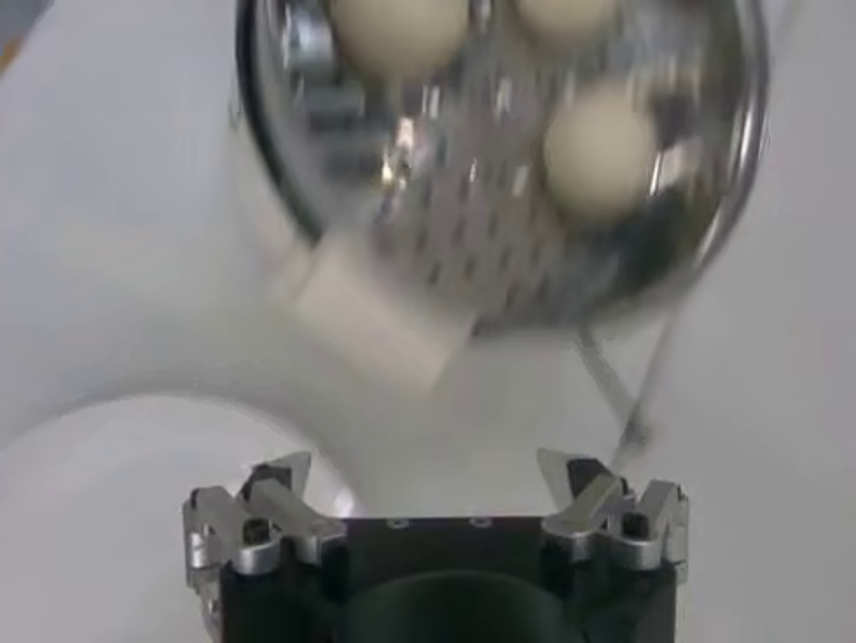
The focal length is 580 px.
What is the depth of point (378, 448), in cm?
47.9
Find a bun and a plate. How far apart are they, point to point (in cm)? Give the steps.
Bun: at (600, 149), depth ~ 33.2 cm
Plate: at (48, 509), depth ~ 38.1 cm
Gap across the image ~ 41.4 cm
Depth gap = 38.1 - 33.2 = 4.9 cm
Straight-line distance = sqrt(gap across the image**2 + depth gap**2) = sqrt(41.4**2 + 4.9**2) = 41.7 cm
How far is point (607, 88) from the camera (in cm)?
34.6
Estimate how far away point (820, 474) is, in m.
0.659
